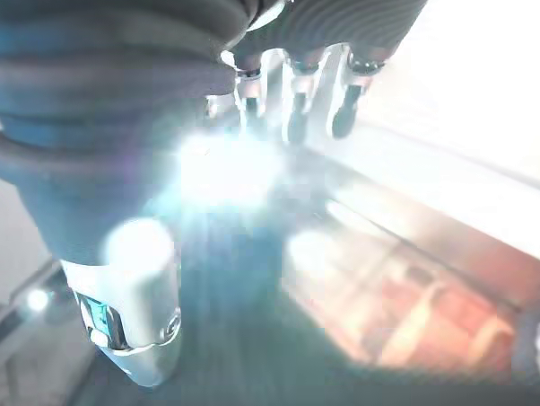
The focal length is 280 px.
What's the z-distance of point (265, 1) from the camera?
73 millimetres
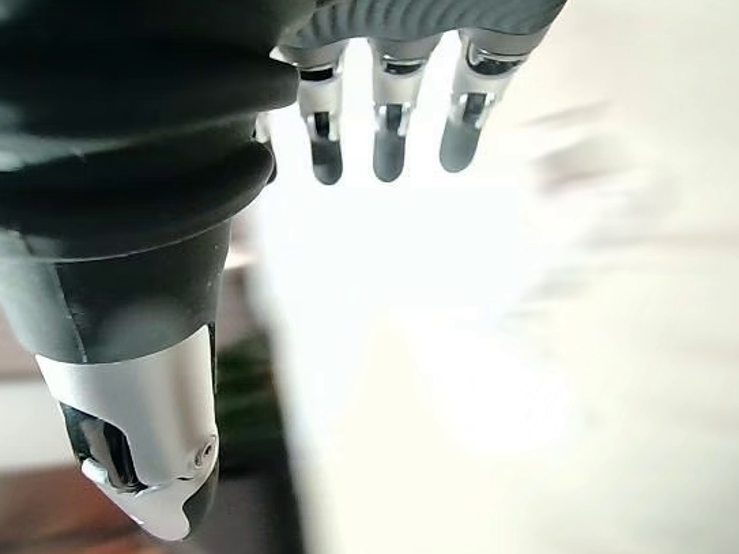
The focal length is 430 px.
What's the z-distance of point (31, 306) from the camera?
66 millimetres
